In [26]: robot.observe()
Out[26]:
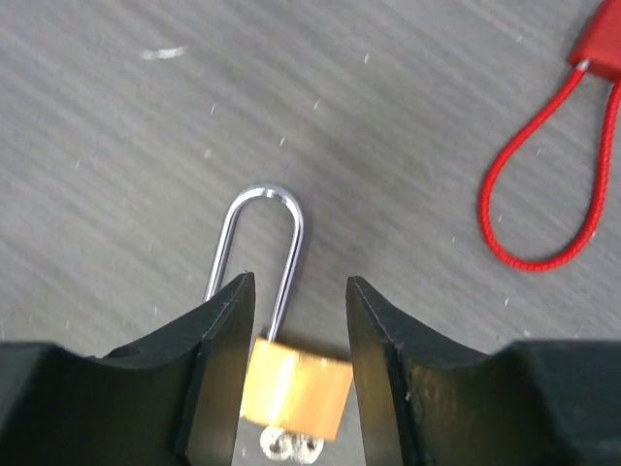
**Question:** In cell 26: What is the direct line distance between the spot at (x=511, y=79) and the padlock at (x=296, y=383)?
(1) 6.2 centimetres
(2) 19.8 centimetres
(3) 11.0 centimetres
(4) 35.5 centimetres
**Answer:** 2

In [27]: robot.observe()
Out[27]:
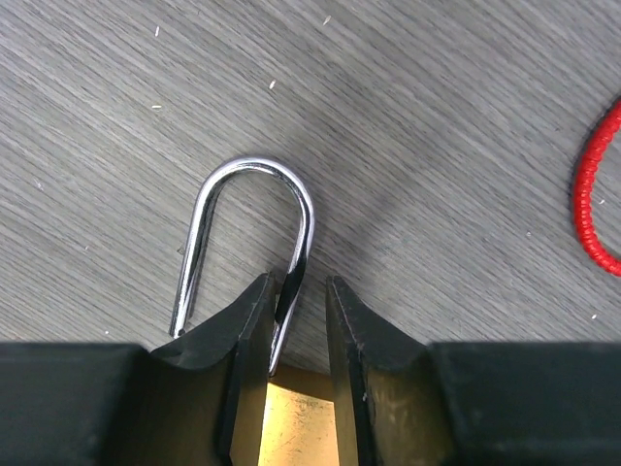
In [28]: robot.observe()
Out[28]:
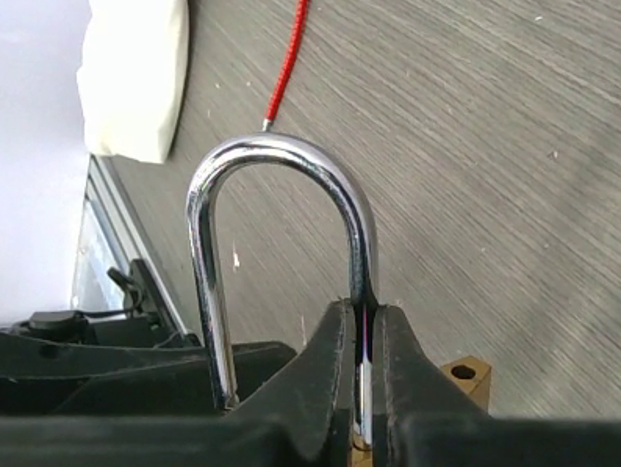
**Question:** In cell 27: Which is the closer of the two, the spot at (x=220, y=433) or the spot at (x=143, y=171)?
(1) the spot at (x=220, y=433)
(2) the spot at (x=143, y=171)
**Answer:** 1

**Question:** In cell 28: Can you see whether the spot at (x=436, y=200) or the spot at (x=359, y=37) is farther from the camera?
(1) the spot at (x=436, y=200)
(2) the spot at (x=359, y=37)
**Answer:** 2

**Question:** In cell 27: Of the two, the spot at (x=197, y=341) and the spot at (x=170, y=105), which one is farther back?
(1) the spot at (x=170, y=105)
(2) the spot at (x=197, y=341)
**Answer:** 1

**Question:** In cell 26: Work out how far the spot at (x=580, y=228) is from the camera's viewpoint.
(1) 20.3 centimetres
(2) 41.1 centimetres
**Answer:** 1

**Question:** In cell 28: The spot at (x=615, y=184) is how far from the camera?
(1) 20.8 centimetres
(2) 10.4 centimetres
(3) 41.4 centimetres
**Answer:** 1

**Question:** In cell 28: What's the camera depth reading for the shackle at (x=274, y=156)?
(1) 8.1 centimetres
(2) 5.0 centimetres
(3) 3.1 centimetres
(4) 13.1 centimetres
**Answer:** 4

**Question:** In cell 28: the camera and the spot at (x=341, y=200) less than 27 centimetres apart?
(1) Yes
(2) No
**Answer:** 1

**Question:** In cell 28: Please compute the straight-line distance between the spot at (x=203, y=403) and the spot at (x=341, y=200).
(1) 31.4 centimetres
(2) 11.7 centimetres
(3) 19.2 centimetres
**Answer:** 2

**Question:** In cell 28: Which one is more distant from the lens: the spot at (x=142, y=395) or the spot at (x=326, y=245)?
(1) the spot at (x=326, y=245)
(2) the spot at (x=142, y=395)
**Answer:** 1

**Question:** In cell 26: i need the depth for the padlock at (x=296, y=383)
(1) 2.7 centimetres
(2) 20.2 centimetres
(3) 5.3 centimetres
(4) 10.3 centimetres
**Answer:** 2

